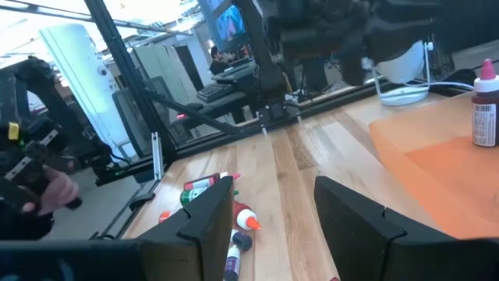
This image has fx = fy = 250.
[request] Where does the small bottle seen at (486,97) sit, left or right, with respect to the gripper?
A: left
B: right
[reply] B: right
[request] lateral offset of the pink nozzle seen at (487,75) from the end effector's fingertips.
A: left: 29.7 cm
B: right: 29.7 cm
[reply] B: right: 29.7 cm
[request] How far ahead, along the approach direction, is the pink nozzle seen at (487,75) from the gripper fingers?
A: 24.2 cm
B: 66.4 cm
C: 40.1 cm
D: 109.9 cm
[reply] A: 24.2 cm
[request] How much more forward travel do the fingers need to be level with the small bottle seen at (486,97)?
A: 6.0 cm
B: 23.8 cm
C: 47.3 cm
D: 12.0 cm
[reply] B: 23.8 cm
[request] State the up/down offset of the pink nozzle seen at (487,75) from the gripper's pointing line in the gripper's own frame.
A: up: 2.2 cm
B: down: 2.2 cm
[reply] A: up: 2.2 cm
